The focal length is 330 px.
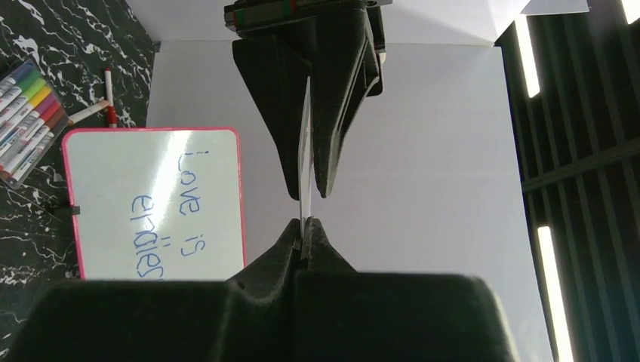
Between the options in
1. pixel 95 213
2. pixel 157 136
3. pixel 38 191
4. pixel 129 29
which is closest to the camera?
pixel 38 191

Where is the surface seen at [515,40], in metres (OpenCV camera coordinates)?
(1.982, -1.469, 3.299)

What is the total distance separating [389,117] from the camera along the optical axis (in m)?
0.868

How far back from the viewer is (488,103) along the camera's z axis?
35.69 inches

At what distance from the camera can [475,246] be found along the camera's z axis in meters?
0.819

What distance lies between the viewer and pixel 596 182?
2683 mm

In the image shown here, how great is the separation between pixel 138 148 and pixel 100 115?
0.424 feet

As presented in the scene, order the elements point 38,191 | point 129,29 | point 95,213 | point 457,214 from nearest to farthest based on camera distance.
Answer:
point 38,191, point 95,213, point 129,29, point 457,214

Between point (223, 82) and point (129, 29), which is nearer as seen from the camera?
point (129, 29)

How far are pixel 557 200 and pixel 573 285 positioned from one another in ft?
2.401

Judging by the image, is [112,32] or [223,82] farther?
[223,82]

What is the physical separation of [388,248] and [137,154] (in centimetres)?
57.4

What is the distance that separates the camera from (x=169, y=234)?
1.989 feet

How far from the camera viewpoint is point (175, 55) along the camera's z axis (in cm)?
86.3

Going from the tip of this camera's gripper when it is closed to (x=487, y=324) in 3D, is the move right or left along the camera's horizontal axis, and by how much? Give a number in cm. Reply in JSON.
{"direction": "right", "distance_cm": 2.4}

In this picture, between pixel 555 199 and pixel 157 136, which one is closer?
pixel 157 136

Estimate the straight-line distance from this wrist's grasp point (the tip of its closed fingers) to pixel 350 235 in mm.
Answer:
659

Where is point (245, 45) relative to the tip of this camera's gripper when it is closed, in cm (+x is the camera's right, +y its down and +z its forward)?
(-2.8, -8.4, 0.6)

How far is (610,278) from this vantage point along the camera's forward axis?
8.306ft

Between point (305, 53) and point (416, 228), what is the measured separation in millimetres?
715

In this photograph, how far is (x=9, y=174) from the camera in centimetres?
40.4

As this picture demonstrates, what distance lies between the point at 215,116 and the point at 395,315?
866mm

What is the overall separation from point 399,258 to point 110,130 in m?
0.654

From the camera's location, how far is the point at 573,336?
277.0 cm

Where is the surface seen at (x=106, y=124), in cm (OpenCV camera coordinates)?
(-41.3, -11.5, 62.6)

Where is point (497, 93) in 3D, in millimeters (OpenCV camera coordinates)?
(500, -256, 916)

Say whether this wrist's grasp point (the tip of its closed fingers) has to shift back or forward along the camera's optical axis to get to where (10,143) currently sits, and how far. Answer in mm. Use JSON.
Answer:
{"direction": "forward", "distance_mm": 256}
